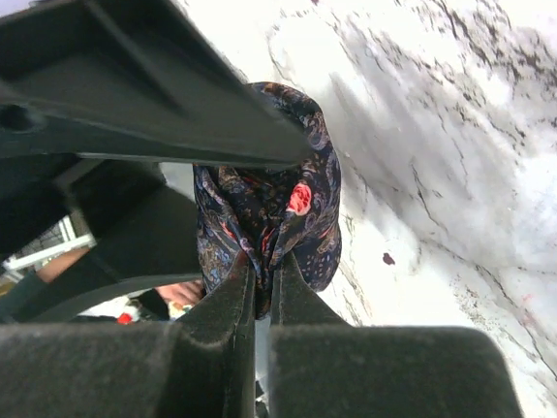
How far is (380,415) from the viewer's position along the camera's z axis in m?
0.029

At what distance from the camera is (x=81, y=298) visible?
17.9 cm

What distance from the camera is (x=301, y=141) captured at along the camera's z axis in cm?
11.9

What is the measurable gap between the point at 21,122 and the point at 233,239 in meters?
0.068

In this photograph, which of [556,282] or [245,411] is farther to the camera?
[556,282]

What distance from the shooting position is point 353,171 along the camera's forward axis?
204mm

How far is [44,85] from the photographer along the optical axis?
0.359 feet

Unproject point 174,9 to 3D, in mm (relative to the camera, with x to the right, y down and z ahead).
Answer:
(-35, -66, 126)

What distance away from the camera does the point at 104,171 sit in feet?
0.569

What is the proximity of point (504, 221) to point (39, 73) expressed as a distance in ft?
0.513

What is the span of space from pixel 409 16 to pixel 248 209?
0.296 ft

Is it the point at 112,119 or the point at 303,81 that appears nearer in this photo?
the point at 112,119

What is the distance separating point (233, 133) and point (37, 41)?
0.060 m

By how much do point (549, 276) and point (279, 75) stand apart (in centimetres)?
18.0

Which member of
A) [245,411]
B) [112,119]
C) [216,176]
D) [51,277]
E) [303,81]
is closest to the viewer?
[245,411]

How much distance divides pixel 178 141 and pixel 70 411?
0.287 feet

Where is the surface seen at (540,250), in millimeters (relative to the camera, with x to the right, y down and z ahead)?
(86, 14, 122)

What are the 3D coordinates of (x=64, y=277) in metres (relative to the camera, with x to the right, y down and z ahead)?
(-0.100, 0.032, 0.179)

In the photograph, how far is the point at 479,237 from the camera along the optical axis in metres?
0.143

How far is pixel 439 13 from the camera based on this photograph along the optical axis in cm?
12.3

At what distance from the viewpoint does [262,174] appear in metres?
0.142

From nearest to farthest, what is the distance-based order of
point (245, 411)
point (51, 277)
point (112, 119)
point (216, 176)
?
point (245, 411) < point (112, 119) < point (216, 176) < point (51, 277)
